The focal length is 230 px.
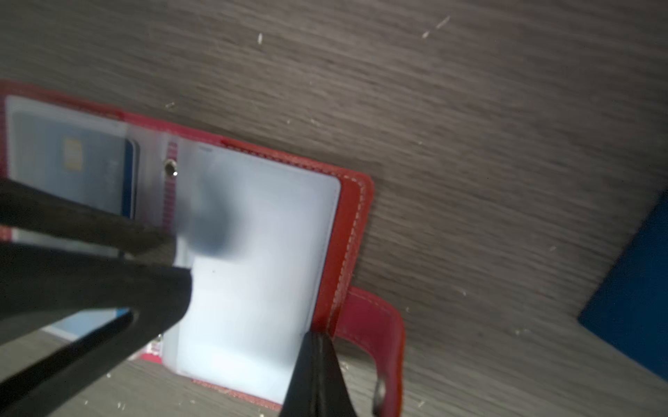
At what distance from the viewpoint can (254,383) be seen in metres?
0.10

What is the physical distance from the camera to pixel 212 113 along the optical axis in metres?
0.09

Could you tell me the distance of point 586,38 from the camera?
68 millimetres

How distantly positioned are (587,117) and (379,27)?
0.07 meters

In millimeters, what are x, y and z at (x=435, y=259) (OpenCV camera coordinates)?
(41, 17, 86)

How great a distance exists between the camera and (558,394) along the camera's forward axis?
0.09m

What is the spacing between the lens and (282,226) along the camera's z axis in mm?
86

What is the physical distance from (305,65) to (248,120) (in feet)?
0.09

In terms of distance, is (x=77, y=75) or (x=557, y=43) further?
(x=77, y=75)

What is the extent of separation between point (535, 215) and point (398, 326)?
0.06 metres

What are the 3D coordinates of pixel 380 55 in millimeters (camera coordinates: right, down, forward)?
(19, -48, 77)

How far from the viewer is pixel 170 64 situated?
0.290ft

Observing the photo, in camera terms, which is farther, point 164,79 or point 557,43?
point 164,79

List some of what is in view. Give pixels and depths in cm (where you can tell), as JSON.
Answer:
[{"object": "small blue stand", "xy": [635, 306]}, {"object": "pale credit card", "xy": [260, 252], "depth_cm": 8.8}]

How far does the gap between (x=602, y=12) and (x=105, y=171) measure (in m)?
0.17

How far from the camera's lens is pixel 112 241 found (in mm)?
74

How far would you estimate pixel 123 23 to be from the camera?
88mm
